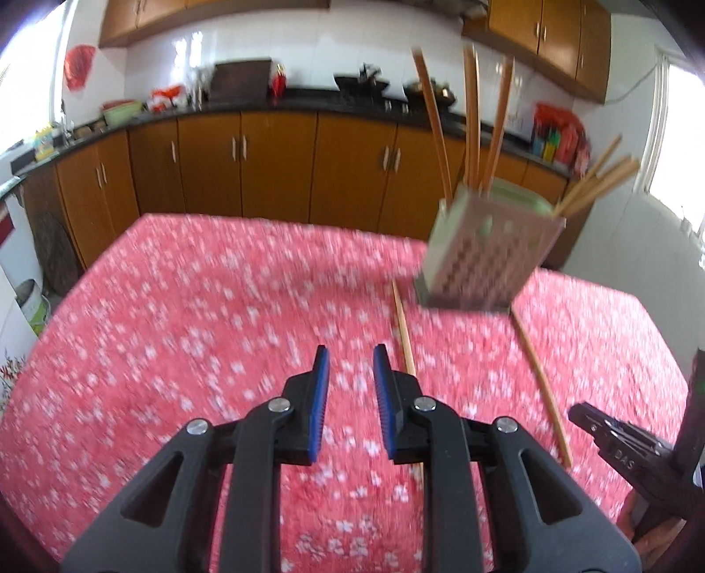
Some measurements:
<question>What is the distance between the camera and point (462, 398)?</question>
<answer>21.5 centimeters.</answer>
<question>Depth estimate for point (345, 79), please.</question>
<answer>111.5 centimeters.</answer>
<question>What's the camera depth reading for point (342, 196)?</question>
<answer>136.4 centimeters.</answer>
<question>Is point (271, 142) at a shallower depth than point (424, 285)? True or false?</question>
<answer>False.</answer>
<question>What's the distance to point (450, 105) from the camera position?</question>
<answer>120.7 centimeters.</answer>
